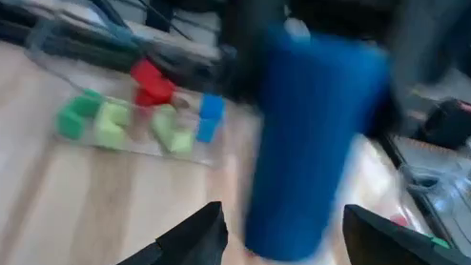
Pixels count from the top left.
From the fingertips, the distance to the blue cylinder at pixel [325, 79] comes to 54 millimetres.
